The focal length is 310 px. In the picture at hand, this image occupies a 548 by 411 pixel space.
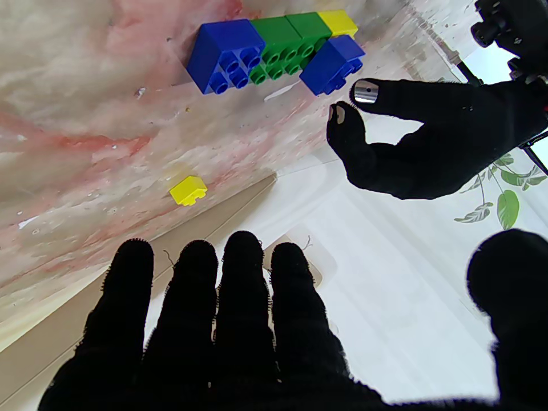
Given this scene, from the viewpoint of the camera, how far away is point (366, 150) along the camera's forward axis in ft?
0.765

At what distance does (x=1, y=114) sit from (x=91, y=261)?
0.330 m

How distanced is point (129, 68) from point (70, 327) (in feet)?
1.473

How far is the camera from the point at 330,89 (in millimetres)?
227

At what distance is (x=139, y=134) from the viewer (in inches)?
7.97

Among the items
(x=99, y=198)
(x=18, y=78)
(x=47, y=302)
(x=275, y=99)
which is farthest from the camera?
(x=47, y=302)

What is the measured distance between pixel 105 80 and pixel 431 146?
0.219 metres

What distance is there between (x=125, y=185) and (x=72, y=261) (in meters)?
0.165

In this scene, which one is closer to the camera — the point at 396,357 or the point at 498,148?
the point at 498,148

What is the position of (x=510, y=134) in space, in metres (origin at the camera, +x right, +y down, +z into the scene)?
(0.156, -0.047, 0.222)

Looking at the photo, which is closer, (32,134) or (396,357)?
(32,134)

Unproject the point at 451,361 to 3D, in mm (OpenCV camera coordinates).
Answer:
(345, 306, 645)

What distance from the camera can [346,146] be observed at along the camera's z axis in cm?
23.0

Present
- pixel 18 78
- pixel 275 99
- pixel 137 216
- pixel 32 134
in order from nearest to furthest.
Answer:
pixel 18 78 < pixel 32 134 < pixel 275 99 < pixel 137 216

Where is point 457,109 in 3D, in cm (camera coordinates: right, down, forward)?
(11.7, -6.2, 21.1)

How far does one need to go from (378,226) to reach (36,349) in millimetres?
673

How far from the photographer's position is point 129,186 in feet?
0.875

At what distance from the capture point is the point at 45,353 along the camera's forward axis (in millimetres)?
416

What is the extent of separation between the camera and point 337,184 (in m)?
0.745

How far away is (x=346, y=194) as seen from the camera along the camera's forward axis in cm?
73.8

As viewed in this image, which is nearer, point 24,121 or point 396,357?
point 24,121

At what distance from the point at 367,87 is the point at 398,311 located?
556 millimetres

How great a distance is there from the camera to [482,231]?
2.682ft
